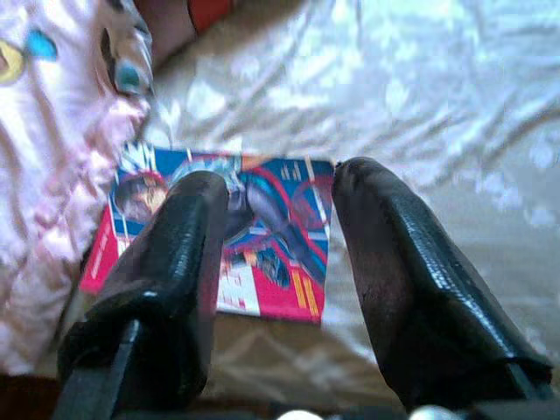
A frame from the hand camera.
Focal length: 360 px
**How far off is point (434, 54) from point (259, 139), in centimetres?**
23.3

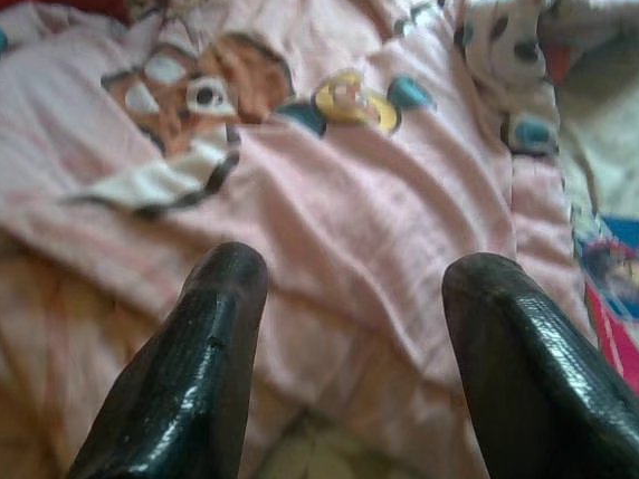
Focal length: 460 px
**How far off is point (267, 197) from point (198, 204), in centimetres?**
4.2

